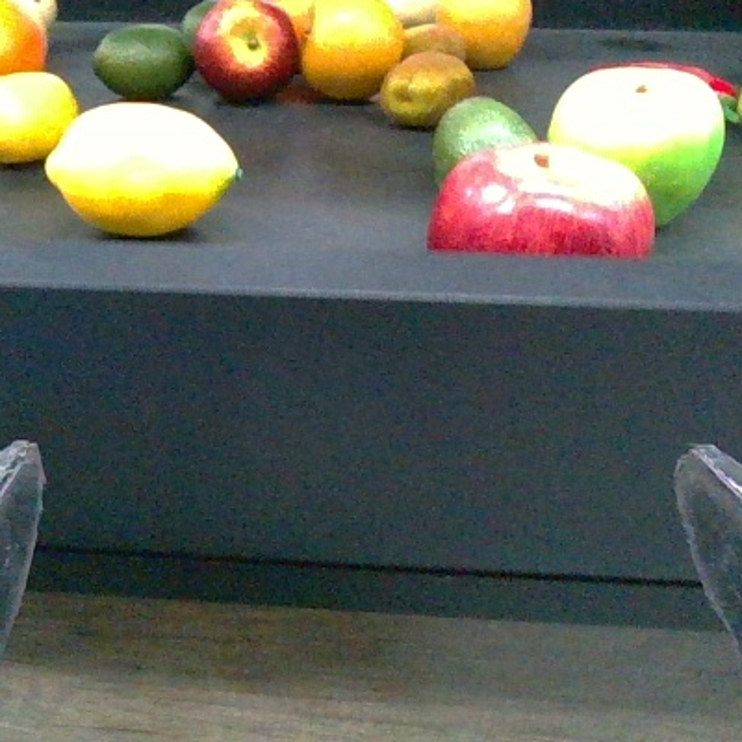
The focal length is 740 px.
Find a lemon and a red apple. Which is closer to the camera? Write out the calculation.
Lemon: pixel (140, 167), depth ≈ 34.2 cm
Red apple: pixel (540, 203), depth ≈ 25.8 cm
Compare the depths: 25.8 < 34.2
Closer to the camera: red apple
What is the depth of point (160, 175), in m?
0.34
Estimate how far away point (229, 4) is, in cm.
55.0
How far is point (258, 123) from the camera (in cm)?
52.8
